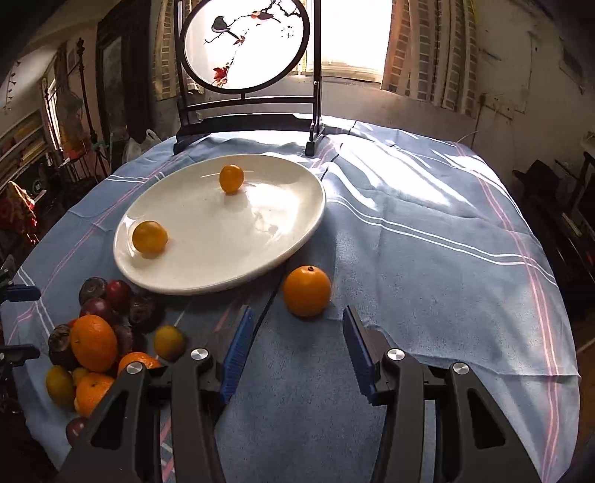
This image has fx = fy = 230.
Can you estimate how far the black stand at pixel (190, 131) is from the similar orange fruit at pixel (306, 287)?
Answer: Roughly 558 millimeters.
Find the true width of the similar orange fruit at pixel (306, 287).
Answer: Roughly 35 millimeters.
